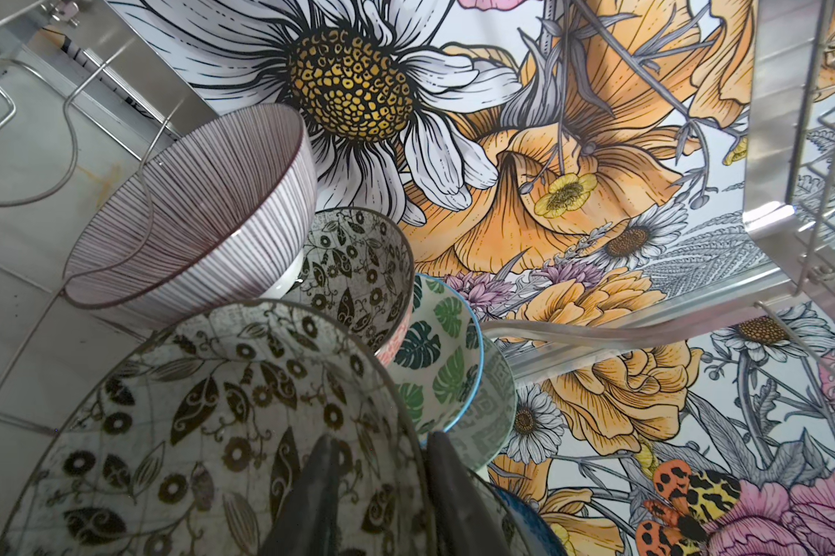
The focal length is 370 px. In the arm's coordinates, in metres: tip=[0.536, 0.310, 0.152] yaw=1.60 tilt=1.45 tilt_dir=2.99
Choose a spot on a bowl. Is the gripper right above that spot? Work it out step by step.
Bowl: at (166, 471)
Going straight down, the gripper lands at: (187, 517)
Error right in the image ≈ -0.011 m
Error up in the image ≈ 0.010 m
Image right, in the arm's axes = (cos(yaw), sin(yaw)) = (cos(1.60), sin(1.60)) = (-0.029, 1.000)
Image up, in the arm's axes = (-sin(yaw), cos(yaw)) = (-1.000, -0.029)
Move = error right * image right + error up * image up = -0.011 * (-0.029, 1.000) + 0.010 * (-1.000, -0.029) = (-0.010, -0.011) m
Target = tip + move = (0.536, 0.310) + (-0.010, -0.011) = (0.526, 0.299) m
Length of the move = sqrt((-0.010)^2 + (-0.011)^2) = 0.015 m
Lined up (within 0.02 m)? 0.015 < 0.02, so yes
